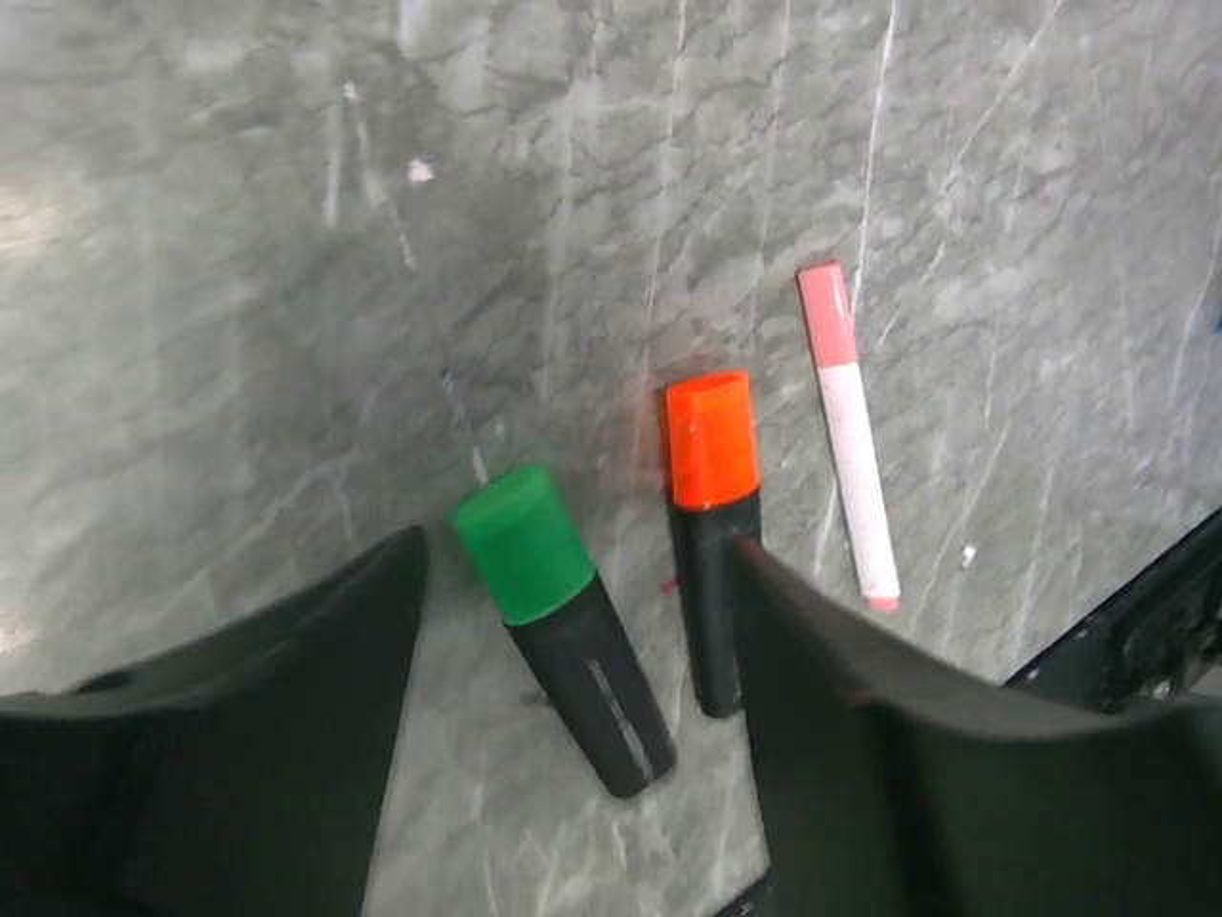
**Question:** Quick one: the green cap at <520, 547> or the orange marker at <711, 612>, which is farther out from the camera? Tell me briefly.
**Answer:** The more distant is the orange marker.

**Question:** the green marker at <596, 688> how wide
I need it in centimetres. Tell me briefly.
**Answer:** Around 2.6 cm across.

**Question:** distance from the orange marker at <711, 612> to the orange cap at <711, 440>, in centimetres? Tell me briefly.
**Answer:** About 5.2 cm, straight-line.

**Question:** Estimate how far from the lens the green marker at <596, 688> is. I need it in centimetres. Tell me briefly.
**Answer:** The camera is 19.7 cm from the green marker at <596, 688>.

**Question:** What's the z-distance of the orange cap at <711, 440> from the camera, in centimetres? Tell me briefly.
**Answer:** 19.9 cm.

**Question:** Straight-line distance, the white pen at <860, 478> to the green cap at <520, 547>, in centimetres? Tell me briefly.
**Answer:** That's roughly 12.1 cm.

